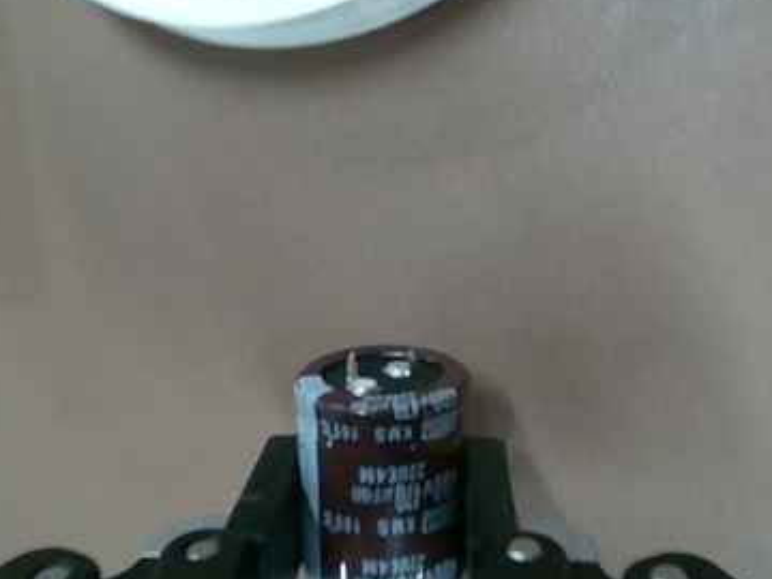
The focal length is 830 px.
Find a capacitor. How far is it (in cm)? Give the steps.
Location: (378, 410)
Edge pixels: (305, 502), (462, 502)
Size in the image = 462 - 305 = 157 px
Actual size ≈ 2.6 cm
Depth = focal length · actual size / size in the image = 830 · 2.6 / 157 = 13.7 cm
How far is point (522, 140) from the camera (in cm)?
17.2
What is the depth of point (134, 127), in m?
0.201
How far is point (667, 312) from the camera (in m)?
0.162
